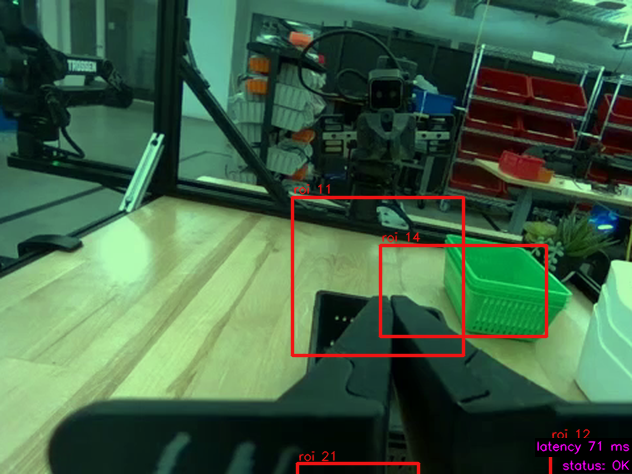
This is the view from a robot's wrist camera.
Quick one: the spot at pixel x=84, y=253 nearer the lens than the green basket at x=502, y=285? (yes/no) No.
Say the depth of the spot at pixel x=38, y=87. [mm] Somewhere near 711 millimetres.
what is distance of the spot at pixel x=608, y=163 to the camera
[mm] I'd estimate 3099 millimetres.
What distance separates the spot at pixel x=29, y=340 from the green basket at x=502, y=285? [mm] I'd say 429 millimetres.
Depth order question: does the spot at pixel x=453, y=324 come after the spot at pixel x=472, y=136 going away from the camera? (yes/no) No.
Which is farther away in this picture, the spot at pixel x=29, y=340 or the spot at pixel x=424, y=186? The farther one is the spot at pixel x=424, y=186.
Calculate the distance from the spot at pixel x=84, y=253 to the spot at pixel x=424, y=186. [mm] Somewhere around 3721 millimetres.
